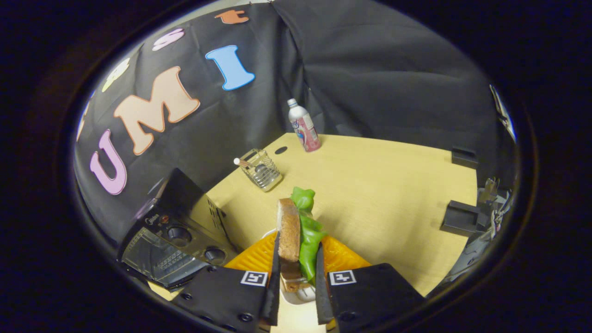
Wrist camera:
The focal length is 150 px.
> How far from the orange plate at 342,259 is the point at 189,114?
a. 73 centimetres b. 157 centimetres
a
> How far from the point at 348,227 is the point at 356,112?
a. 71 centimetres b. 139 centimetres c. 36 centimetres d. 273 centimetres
a
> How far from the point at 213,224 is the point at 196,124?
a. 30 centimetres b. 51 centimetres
b
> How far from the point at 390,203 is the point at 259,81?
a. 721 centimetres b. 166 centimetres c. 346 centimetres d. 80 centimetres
d
